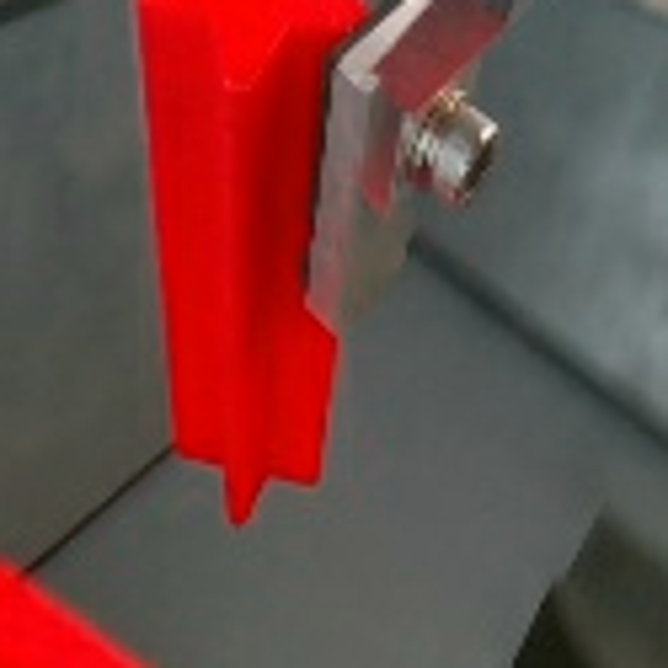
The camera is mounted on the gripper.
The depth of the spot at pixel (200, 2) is 11.7 cm.
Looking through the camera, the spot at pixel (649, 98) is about 65.0 cm away.
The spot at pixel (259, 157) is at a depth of 11.5 cm.
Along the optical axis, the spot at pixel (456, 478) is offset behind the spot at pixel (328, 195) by 43.7 cm.
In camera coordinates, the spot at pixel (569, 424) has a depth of 60.4 cm.
